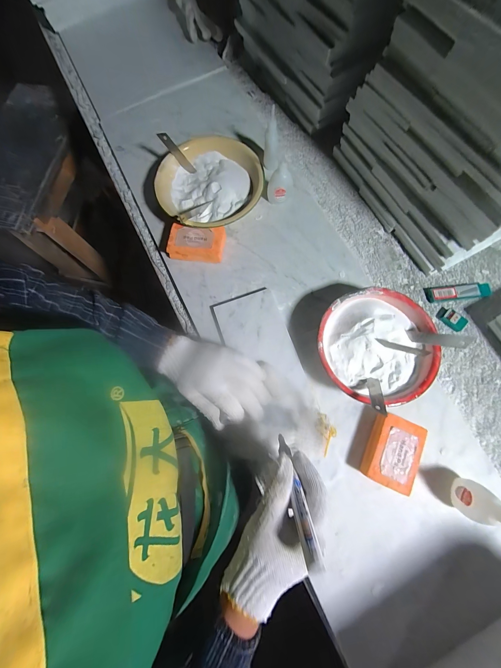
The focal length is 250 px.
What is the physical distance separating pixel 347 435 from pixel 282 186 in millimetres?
419

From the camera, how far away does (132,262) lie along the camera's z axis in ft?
4.480

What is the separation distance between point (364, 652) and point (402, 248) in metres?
0.596

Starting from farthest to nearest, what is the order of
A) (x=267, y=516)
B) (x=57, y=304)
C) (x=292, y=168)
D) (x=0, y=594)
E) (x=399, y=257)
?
(x=292, y=168) > (x=399, y=257) > (x=57, y=304) > (x=267, y=516) > (x=0, y=594)

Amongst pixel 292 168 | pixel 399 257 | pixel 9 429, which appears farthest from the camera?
pixel 292 168

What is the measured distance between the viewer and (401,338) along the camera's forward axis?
36.7 cm

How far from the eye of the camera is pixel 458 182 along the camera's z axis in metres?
0.345

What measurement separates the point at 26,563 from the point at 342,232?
1.760 feet

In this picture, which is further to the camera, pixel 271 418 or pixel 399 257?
pixel 399 257

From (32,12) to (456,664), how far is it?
143.8cm

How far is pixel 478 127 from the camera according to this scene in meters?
0.288

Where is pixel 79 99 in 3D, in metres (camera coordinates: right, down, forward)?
(-0.385, -0.530, 0.563)

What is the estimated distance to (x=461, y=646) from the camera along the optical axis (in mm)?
309

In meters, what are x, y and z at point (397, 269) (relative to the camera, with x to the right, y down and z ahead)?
(0.261, -0.116, 0.444)

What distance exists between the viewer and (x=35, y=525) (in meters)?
0.138

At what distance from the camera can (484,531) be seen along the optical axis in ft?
1.106

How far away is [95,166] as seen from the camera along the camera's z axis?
3.470 feet

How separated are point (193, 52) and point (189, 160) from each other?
325 mm

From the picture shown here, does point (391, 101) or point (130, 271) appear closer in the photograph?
point (391, 101)

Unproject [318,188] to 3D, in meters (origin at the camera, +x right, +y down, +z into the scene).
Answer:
(0.133, -0.284, 0.489)

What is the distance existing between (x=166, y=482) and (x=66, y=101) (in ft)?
4.040

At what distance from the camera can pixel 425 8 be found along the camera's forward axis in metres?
0.304

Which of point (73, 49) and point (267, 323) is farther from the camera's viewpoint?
point (73, 49)
